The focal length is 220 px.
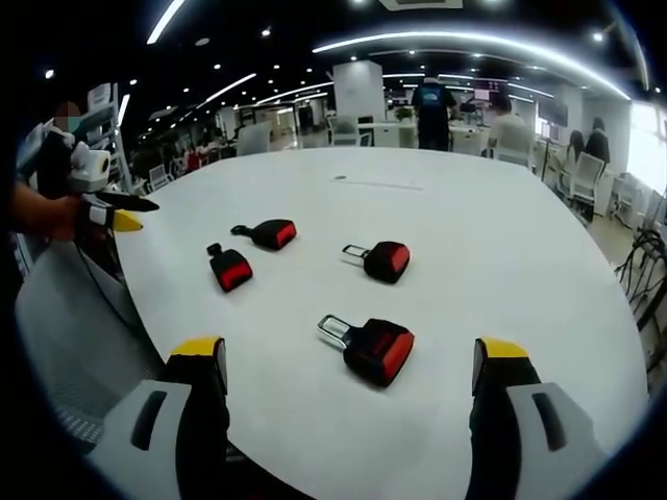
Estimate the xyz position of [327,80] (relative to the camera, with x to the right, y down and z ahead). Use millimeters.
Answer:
(-347, -4452, 4748)

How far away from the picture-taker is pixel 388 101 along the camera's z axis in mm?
4827

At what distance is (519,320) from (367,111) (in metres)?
5.68

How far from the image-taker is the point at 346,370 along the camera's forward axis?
0.17m

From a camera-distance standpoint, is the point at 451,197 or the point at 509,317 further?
the point at 451,197

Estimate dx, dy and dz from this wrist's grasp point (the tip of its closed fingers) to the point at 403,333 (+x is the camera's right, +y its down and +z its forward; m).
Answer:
(0.049, 0.012, 0.043)

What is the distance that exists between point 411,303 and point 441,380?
0.314ft

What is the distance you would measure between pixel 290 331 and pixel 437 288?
17.4 centimetres

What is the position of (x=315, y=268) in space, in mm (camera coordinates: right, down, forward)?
(-34, 31, 299)

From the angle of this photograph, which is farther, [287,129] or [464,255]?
[287,129]

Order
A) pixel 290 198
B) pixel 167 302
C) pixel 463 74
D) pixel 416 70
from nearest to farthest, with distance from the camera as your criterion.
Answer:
pixel 167 302
pixel 290 198
pixel 463 74
pixel 416 70

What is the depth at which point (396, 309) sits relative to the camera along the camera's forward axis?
224mm

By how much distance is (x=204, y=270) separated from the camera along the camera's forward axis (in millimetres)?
317

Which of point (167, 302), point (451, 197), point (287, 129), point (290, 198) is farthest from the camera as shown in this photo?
point (287, 129)

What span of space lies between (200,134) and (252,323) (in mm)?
6969

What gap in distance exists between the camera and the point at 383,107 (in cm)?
456.4

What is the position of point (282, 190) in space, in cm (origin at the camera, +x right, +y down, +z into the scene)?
(-16.8, -16.2, 61.7)

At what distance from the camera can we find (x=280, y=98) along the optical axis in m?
5.33

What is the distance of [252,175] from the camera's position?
863 mm

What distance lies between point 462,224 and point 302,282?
295 millimetres

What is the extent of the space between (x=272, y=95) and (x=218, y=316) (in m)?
7.10

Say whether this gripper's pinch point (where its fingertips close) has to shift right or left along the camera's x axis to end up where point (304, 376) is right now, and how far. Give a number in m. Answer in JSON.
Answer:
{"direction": "left", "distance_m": 0.036}

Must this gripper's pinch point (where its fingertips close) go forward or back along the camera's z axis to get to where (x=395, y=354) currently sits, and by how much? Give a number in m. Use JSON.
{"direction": "forward", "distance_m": 0.030}

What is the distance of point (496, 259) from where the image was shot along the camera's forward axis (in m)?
0.27

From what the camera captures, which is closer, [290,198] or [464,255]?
[464,255]

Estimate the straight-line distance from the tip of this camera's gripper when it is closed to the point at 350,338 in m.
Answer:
0.06

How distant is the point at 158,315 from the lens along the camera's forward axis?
23.1 cm
